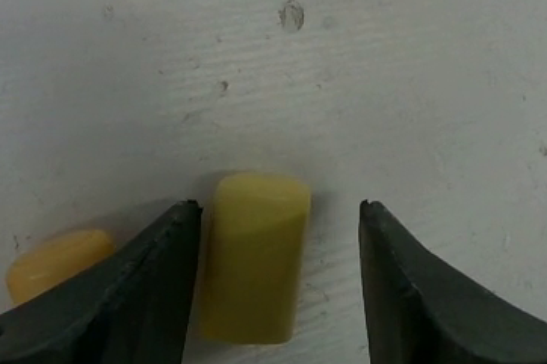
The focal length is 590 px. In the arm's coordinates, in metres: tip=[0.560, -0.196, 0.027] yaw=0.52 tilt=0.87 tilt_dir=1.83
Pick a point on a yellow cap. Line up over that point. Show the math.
Yellow cap: pixel (56, 260)
Spot straight below the gripper: (286, 210)
Error right in the picture ≈ -0.053 m
Error up in the picture ≈ -0.008 m
Picture right, in the arm's axes = (cos(yaw), sin(yaw)) = (cos(0.52), sin(0.52)) = (0.868, 0.497)
Picture up, in the arm's axes = (-sin(yaw), cos(yaw)) = (-0.497, 0.868)
Move = error right * picture right + error up * picture up = -0.053 * (0.868, 0.497) + (-0.008) * (-0.497, 0.868) = (-0.042, -0.033) m
Target = tip + move = (0.560, -0.196) + (-0.042, -0.033) = (0.518, -0.229) m
Length of the move = sqrt((-0.042)^2 + (-0.033)^2) = 0.053 m
Already lined up (within 0.02 m)? 0.053 >= 0.02, so no
